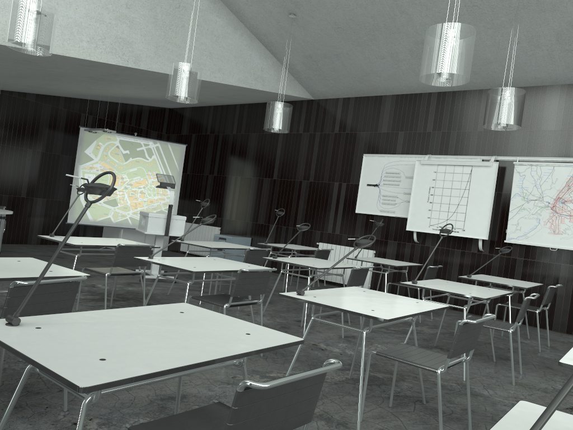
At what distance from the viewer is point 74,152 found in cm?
976

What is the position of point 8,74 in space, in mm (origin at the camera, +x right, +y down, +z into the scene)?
(-3828, -1931, 6837)

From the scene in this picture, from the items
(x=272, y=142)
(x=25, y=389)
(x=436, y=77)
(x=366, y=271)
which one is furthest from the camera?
(x=272, y=142)

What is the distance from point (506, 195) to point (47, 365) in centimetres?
675

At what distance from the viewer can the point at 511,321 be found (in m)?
6.76

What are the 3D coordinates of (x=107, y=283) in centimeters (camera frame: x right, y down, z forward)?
(-223, 86, 620)

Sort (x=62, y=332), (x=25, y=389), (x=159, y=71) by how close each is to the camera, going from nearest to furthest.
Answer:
1. (x=62, y=332)
2. (x=25, y=389)
3. (x=159, y=71)

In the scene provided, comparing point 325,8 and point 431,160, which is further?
point 431,160

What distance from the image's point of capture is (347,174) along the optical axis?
8.48 meters

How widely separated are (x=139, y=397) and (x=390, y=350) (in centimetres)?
145

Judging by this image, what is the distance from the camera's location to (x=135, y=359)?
142 centimetres

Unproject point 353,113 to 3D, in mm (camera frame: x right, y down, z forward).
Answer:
(1161, -1748, 8543)

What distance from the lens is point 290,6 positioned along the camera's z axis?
268 inches

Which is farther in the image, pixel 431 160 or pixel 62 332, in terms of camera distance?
pixel 431 160

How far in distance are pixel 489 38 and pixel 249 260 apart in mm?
4076

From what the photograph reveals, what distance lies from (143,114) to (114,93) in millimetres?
2193

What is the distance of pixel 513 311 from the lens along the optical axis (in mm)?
6746

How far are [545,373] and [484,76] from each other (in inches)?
168

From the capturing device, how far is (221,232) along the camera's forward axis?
33.3 feet

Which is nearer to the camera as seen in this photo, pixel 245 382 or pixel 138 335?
pixel 245 382

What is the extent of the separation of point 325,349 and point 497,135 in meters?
4.50

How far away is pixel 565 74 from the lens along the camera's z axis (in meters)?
6.43

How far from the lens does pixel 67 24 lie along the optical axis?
5382mm
